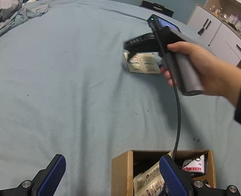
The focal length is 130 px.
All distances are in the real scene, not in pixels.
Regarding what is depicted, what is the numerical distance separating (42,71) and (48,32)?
210mm

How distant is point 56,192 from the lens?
153mm

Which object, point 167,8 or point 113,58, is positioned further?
point 167,8

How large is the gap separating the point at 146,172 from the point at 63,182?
12.9 cm

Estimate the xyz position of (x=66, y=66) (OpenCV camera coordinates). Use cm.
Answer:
(-12.8, -7.8, 30.3)

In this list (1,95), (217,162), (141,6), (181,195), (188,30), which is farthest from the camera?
(141,6)

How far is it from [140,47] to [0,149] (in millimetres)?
332

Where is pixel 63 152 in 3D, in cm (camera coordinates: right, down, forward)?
(-9.4, 8.7, 19.5)

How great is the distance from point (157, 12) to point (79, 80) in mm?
1648

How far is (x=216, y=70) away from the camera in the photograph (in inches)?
6.89

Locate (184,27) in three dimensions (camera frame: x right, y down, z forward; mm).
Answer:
(455, -516, 796)

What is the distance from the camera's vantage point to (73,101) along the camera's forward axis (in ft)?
0.832

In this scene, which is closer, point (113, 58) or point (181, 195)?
point (181, 195)

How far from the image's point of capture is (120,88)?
303 mm

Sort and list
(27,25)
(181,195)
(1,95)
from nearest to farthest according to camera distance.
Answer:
(181,195) → (1,95) → (27,25)

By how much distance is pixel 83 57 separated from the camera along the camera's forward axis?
0.336m

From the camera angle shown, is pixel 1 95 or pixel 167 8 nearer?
pixel 1 95

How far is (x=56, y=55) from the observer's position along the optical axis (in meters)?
0.321

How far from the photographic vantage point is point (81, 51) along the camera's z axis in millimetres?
349

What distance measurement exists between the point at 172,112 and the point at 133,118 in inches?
4.28

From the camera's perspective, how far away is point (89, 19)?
0.494m

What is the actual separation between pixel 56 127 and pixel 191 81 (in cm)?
23.8

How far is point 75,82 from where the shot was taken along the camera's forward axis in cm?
28.2
